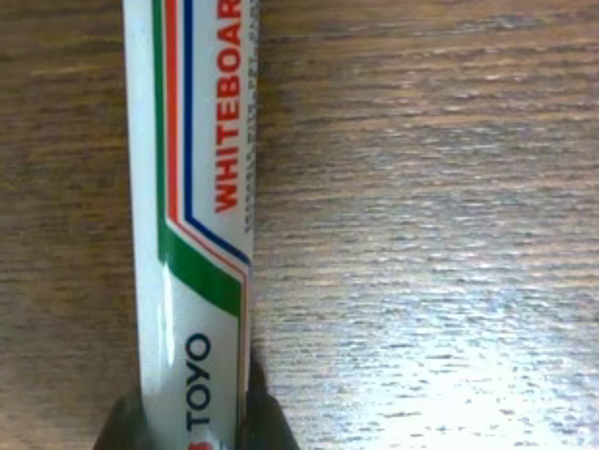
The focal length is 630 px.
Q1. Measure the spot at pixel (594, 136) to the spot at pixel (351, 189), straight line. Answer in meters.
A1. Estimated: 0.033 m.

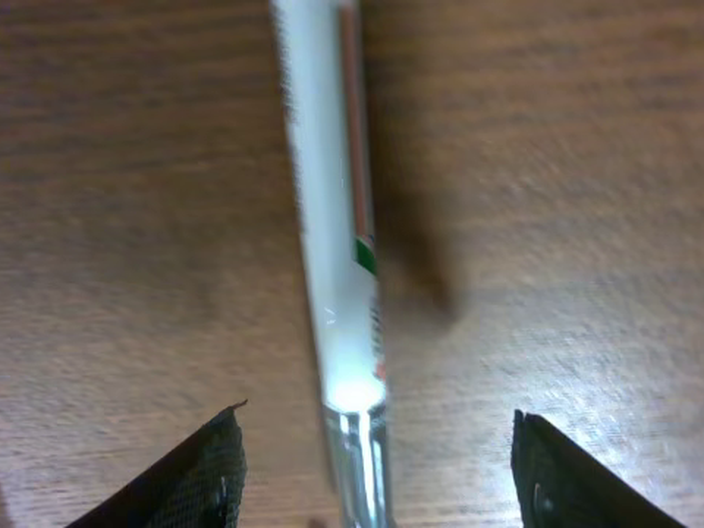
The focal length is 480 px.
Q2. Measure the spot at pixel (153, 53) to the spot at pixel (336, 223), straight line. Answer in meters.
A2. Estimated: 0.057 m.

